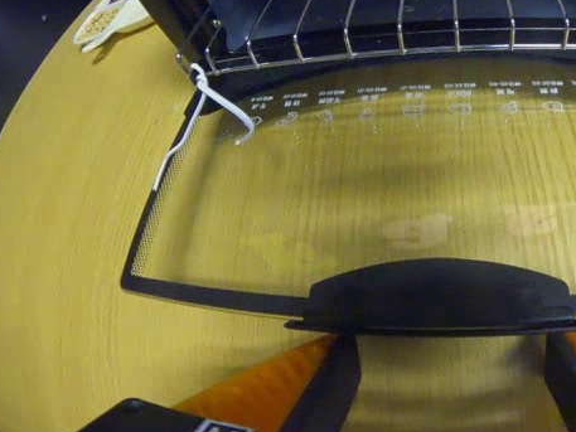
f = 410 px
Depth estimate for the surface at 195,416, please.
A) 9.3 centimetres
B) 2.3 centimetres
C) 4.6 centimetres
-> A
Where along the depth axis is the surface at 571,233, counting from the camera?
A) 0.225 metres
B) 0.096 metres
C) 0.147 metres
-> C
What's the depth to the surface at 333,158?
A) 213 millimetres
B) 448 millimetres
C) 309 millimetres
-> A
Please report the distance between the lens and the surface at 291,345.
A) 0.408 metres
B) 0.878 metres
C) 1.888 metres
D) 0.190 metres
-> D
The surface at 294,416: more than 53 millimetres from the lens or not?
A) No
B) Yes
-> B
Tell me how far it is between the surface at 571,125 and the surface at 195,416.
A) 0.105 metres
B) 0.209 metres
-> B
